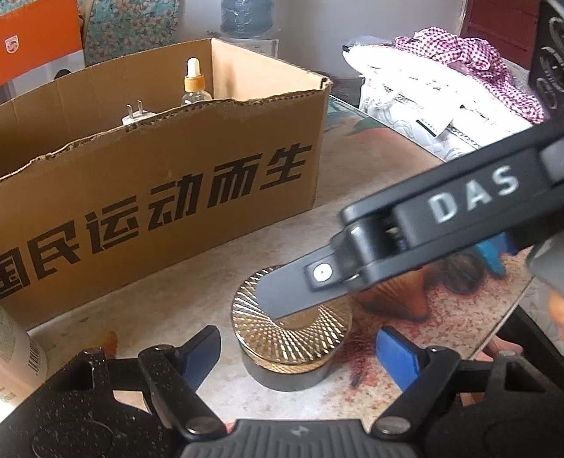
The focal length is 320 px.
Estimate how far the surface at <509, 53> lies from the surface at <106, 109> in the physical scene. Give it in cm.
300.5 cm
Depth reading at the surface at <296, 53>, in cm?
180.7 cm
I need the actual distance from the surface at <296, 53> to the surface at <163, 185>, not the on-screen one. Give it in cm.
195.8 cm
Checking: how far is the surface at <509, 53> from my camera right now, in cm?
193.6 cm
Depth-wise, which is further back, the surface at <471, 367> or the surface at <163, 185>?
The surface at <163, 185>
